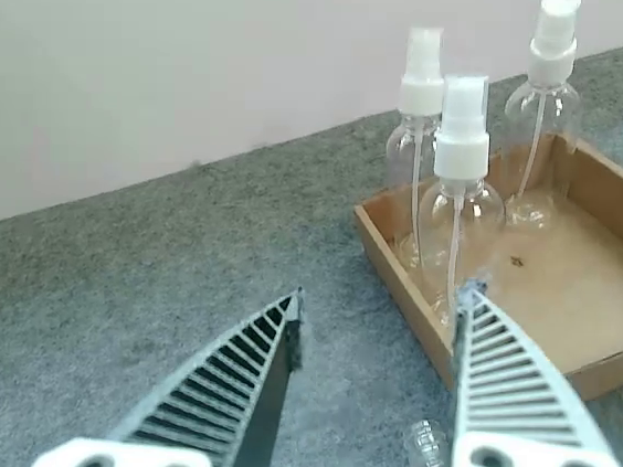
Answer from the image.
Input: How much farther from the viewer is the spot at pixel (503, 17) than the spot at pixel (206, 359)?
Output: Approx. 34.3 cm
